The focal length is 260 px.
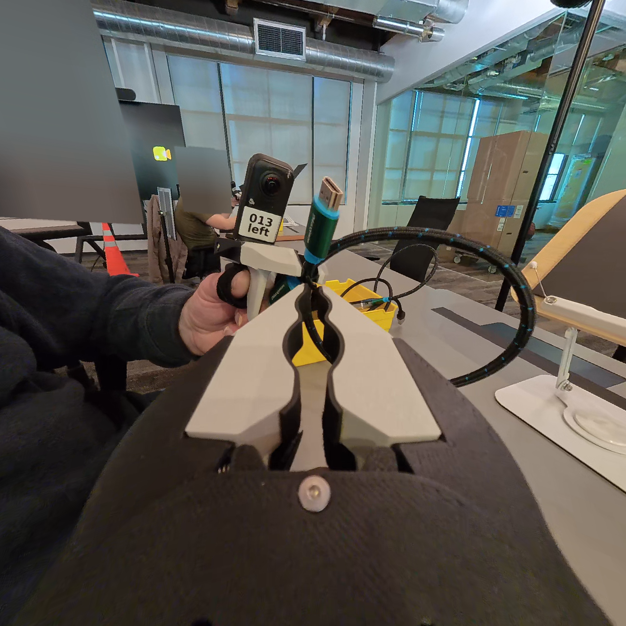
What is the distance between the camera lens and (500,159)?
320.2 centimetres

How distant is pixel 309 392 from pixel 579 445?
38.1 centimetres

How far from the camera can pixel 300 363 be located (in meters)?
0.516

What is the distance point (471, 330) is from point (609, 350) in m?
2.058

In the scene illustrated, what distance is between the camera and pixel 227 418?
6.7 cm

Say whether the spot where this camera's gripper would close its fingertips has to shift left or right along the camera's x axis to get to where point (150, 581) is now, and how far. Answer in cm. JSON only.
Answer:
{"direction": "left", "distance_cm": 2.5}

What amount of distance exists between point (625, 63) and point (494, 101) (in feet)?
5.935

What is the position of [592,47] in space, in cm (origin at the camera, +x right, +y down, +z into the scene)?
(310.0, -294.4, 291.5)

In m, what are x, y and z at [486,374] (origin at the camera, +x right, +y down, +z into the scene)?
(0.106, 0.037, 0.160)

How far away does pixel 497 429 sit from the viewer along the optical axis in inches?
15.10

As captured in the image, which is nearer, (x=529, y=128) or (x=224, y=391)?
(x=224, y=391)

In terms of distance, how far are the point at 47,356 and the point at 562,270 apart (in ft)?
2.266

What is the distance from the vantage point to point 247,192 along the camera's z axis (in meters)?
0.257

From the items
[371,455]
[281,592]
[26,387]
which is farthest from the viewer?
[26,387]

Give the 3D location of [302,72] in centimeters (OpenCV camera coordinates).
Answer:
(-17.8, -402.7, 440.5)

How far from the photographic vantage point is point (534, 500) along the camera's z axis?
53 millimetres

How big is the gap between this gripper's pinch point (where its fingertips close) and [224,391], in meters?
0.090

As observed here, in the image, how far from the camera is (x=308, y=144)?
16.015 feet

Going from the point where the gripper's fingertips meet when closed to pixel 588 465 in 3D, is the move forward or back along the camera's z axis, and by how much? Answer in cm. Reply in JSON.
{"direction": "forward", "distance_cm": 17.7}

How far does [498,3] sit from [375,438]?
4436mm

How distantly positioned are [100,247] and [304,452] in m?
4.306

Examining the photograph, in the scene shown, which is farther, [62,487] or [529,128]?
[529,128]

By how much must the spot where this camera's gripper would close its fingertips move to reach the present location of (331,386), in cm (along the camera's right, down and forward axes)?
(0.5, 3.6, -7.6)

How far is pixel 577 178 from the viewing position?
4044mm

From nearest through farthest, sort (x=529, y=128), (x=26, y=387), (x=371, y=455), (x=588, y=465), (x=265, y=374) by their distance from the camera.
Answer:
(x=371, y=455) → (x=265, y=374) → (x=26, y=387) → (x=588, y=465) → (x=529, y=128)

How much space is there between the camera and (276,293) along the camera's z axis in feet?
0.587
